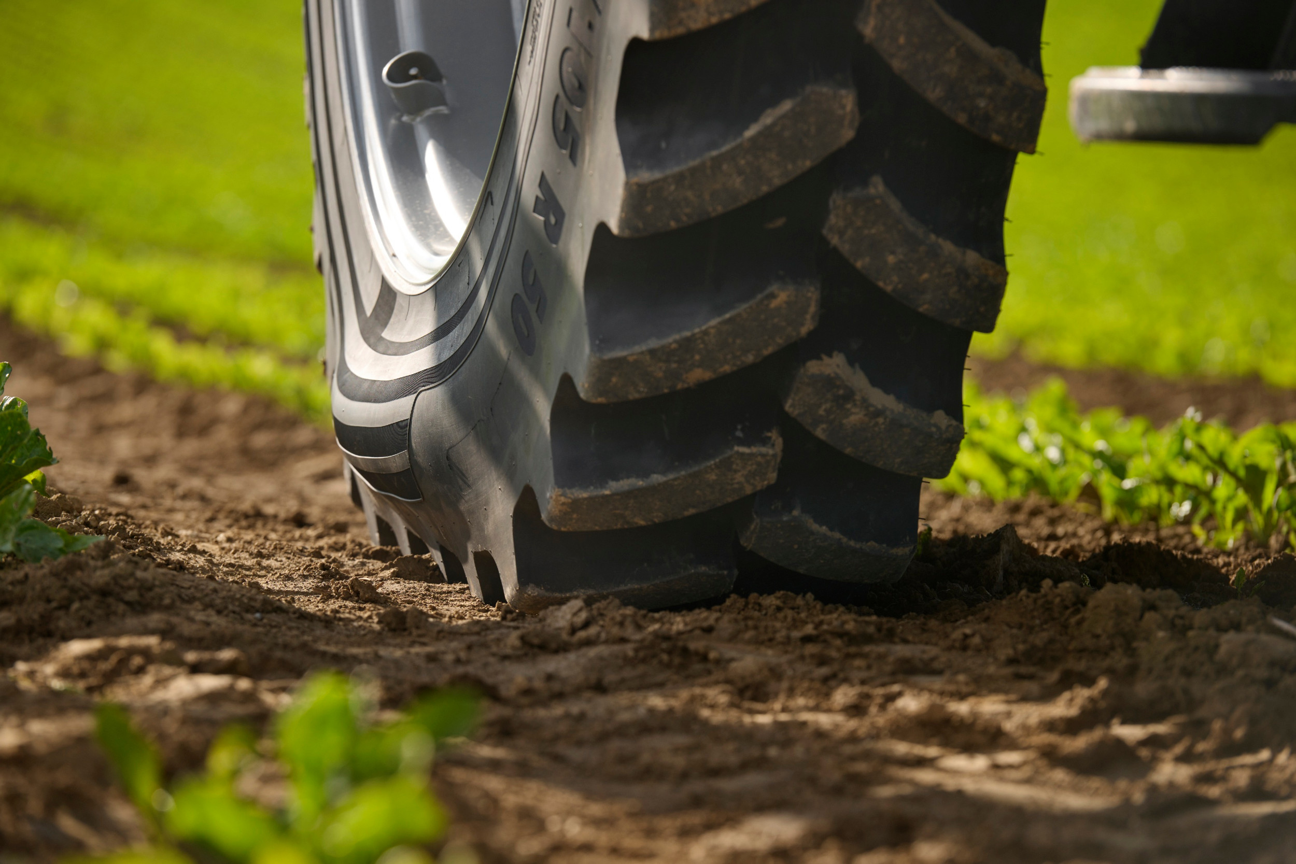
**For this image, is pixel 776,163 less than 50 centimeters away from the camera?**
no

